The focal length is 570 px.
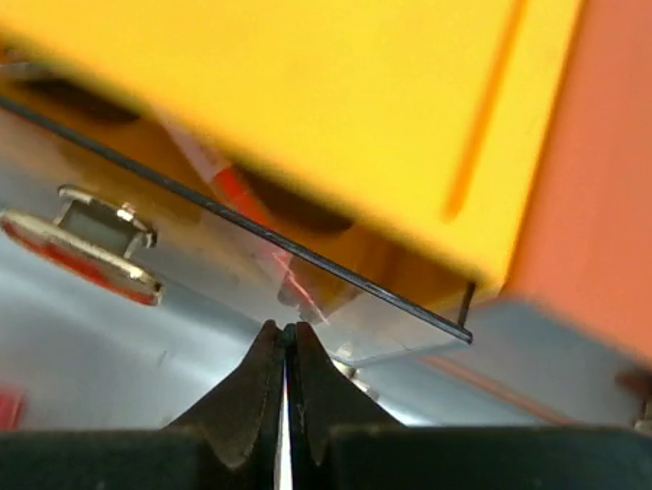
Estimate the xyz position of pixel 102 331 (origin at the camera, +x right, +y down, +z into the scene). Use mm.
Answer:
(-95, 36, 235)

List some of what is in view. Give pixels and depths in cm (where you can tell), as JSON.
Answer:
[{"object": "yellow drawer", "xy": [255, 255]}, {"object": "metal handle", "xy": [81, 241], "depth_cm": 14.7}]

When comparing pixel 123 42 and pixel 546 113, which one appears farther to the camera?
pixel 546 113

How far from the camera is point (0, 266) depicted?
0.752 feet

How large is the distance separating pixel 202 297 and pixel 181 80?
5.58 inches

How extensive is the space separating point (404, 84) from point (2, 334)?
191mm

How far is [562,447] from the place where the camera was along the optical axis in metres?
0.034

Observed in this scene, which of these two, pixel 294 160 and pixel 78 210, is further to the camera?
pixel 78 210

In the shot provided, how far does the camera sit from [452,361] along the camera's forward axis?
0.644ft

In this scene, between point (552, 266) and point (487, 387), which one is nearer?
point (552, 266)

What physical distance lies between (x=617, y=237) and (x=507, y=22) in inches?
2.29

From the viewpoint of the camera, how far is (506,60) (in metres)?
0.138

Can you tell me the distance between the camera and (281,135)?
4.55 inches

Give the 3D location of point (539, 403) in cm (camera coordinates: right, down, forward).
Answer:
(7.4, 5.5, 20.2)

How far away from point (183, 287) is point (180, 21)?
0.149 metres

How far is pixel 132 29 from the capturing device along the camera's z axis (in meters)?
0.112

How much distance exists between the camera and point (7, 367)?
22.1 cm

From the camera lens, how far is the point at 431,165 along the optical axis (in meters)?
0.124
